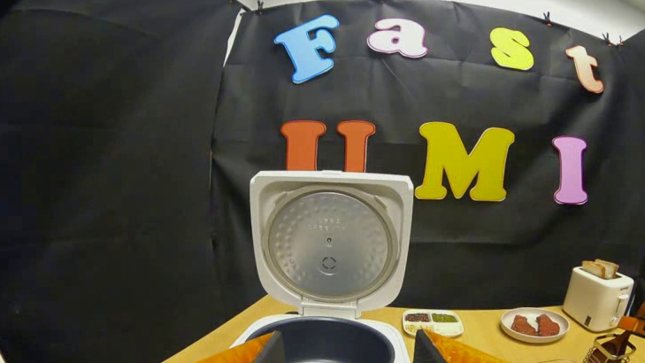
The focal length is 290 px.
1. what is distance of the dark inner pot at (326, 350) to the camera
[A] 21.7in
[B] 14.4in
B
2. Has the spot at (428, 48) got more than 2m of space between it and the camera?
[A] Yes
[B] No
B
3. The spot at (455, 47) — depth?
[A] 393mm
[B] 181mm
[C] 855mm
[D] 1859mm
C
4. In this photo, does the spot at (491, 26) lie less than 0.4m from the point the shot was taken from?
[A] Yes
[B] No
B
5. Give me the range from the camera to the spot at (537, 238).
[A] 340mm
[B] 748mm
B
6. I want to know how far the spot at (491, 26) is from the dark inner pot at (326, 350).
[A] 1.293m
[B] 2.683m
A
